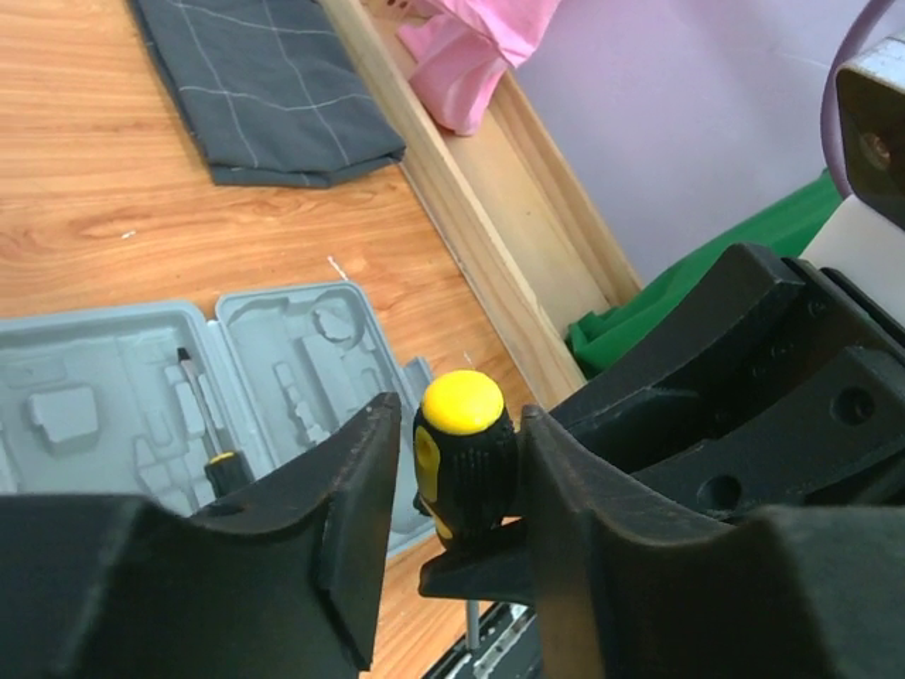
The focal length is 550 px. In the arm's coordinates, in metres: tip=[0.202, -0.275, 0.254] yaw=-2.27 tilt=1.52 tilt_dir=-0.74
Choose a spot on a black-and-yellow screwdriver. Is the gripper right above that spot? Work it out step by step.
Black-and-yellow screwdriver: at (467, 453)
Going straight down, the gripper lands at: (205, 579)
Offset right in the picture ≈ -0.010 m (measured parallel to the ground, though from here the point appears right of the landing spot)
Offset up in the picture ≈ -0.022 m (measured parallel to the ground, though from here the point appears above the landing spot)
Picture right, in the arm's axes = (cos(yaw), sin(yaw)) = (cos(-2.27), sin(-2.27)) = (-0.644, -0.765)
Picture up, in the arm's axes = (-sin(yaw), cos(yaw)) = (0.765, -0.644)
Move = offset right · picture right + offset up · picture up = -0.010 · (-0.644, -0.765) + (-0.022) · (0.765, -0.644) = (-0.010, 0.022) m
Target = tip + move = (0.202, -0.275) + (-0.010, 0.022) = (0.192, -0.253) m
Distance to move = √((-0.010)² + 0.022²) = 0.024 m
Lined up (within 0.02 m)? 0.024 ≥ 0.02, so no
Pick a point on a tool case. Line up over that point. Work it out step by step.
Tool case: at (99, 406)
Going straight down, the gripper lands at: (205, 579)
Offset right in the picture ≈ -0.084 m
Offset up in the picture ≈ 0.075 m
Picture right, in the arm's axes = (cos(yaw), sin(yaw)) = (cos(-2.27), sin(-2.27)) = (-0.644, -0.765)
Picture up, in the arm's axes = (-sin(yaw), cos(yaw)) = (0.765, -0.644)
Move = offset right · picture right + offset up · picture up = -0.084 · (-0.644, -0.765) + 0.075 · (0.765, -0.644) = (0.111, 0.016) m
Target = tip + move = (0.202, -0.275) + (0.111, 0.016) = (0.313, -0.259) m
Distance to move = √(0.111² + 0.016²) = 0.112 m
Lined up already (within 0.02 m)? 0.112 ≥ 0.02, so no
